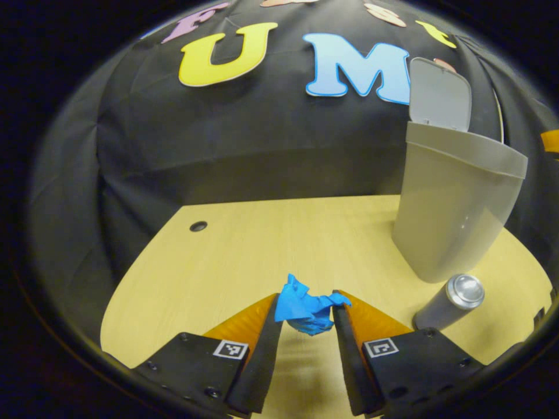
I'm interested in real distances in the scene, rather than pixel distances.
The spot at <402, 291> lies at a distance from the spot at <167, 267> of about 18.9 inches.
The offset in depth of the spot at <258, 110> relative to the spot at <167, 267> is 5.2 inches.
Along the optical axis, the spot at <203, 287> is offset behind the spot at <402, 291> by 2.5 inches.
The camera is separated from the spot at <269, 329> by 3.4 inches.
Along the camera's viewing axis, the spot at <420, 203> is 10.3 inches out.
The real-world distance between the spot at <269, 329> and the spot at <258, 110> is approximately 22.7 inches.
